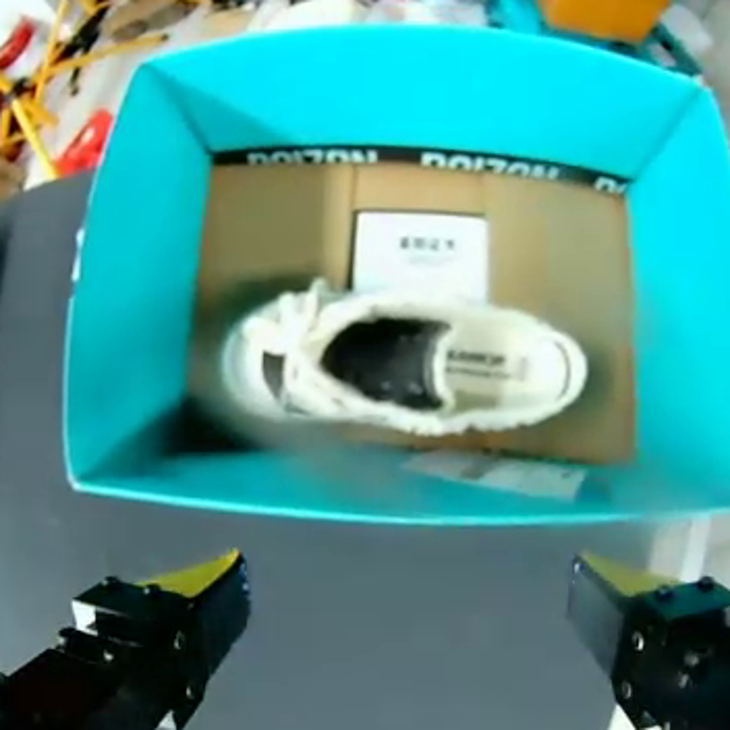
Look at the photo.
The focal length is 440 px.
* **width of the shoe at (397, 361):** 8.6 centimetres.
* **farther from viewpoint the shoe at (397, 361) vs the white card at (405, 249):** The white card.
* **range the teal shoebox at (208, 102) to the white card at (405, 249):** 20.7 centimetres.
